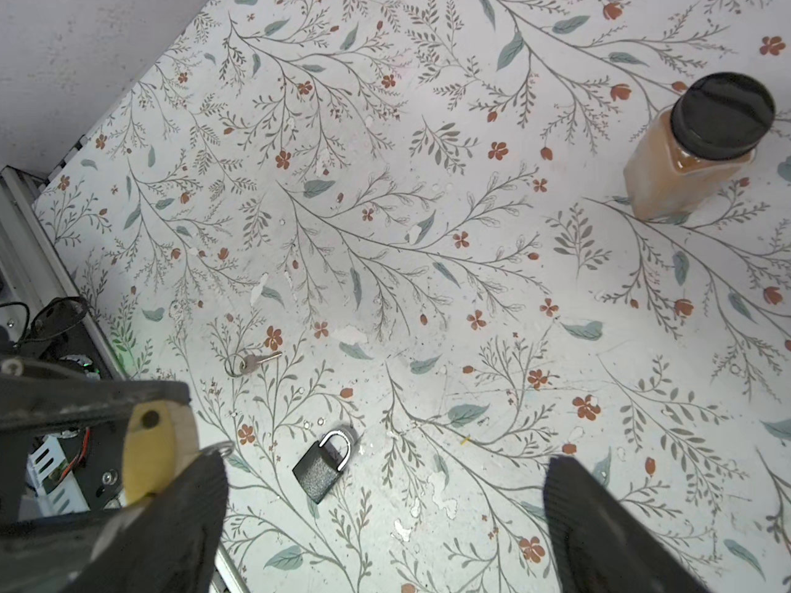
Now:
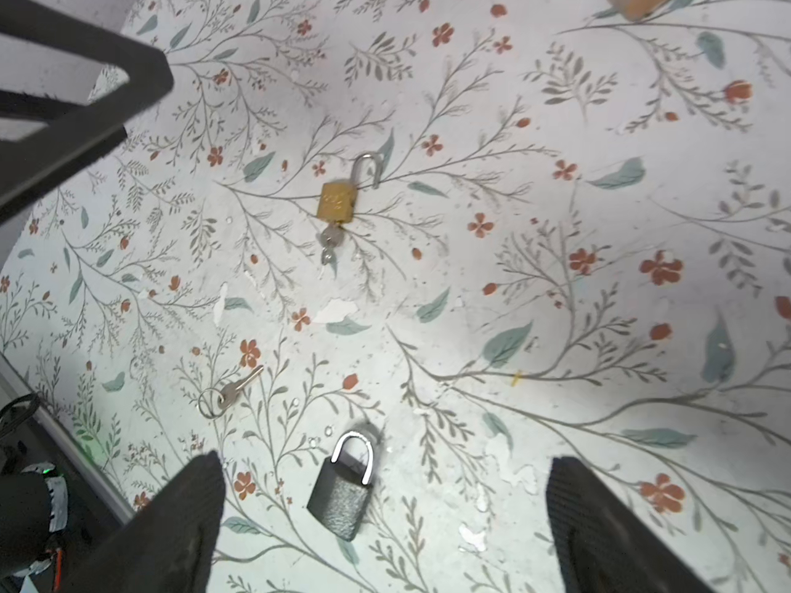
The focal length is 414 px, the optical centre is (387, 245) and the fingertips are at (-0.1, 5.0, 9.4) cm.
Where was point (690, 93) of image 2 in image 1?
[653, 293]
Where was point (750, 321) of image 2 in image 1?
[626, 465]
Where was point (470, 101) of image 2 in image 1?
[500, 219]
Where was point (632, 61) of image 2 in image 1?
[625, 248]
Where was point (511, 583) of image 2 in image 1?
[418, 567]
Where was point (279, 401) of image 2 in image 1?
[288, 384]
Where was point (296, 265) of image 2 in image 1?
[328, 285]
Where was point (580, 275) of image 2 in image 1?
[532, 388]
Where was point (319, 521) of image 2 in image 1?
[298, 482]
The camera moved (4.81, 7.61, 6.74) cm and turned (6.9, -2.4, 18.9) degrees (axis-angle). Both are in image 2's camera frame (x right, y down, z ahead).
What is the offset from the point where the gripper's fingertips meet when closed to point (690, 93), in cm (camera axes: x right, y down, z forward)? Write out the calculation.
Same point in image 1: (653, 293)
Lens distortion: small, but non-square pixels can throw off triangulation
Depth ≈ 21.8 cm
Right of the camera ≈ 16.0 cm
Down from the camera ≈ -7.5 cm
From the fingertips = (right, down, depth) - fingertips = (16.0, -7.5, 21.8) - (-0.1, 5.0, 9.4) = (16.1, -12.5, 12.4) cm
Between the fingers? no
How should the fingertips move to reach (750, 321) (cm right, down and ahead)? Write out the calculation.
Same point in image 1: (626, 465)
Lens distortion: small, but non-square pixels can throw off triangulation
Depth ≈ 18.6 cm
Right of the camera ≈ 16.3 cm
Down from the camera ≈ 3.2 cm
From the fingertips = (right, down, depth) - fingertips = (16.3, 3.2, 18.6) - (-0.1, 5.0, 9.4) = (16.4, -1.8, 9.2) cm
Between the fingers? no
